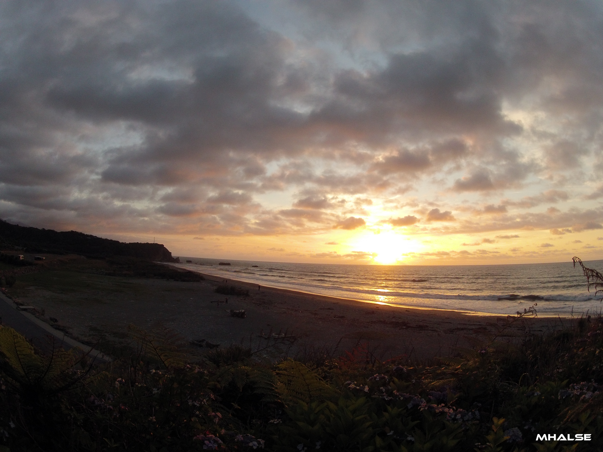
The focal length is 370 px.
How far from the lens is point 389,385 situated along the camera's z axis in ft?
9.64

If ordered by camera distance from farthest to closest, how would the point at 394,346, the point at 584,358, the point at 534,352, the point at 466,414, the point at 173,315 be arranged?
the point at 173,315, the point at 394,346, the point at 534,352, the point at 584,358, the point at 466,414

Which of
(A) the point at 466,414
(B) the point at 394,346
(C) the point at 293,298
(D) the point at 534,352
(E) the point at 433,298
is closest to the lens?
(A) the point at 466,414

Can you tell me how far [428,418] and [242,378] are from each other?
161 cm

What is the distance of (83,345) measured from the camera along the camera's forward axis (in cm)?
902

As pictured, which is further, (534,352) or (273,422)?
(534,352)

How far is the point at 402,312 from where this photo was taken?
890 inches

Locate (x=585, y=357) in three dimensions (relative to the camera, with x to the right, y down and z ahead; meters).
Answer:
(2.62, 1.22, 3.46)

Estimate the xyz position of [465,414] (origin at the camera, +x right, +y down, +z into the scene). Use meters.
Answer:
(1.08, 1.25, 2.47)

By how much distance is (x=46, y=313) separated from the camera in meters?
13.1

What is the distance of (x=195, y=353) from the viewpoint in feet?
16.1

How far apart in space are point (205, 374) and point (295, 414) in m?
0.80

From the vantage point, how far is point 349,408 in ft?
7.11

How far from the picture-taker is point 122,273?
34.7 metres

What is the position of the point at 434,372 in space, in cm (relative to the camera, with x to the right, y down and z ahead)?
(125, 138, 352)

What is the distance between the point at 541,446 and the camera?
1.91m

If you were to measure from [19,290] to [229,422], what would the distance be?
19563 mm

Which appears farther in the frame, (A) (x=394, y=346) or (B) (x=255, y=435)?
(A) (x=394, y=346)

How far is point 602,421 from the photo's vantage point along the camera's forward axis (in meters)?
2.07

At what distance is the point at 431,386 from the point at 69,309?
15803 mm

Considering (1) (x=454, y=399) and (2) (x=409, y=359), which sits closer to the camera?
(1) (x=454, y=399)

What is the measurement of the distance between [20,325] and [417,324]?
15.2 m

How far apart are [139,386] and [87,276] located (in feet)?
99.9
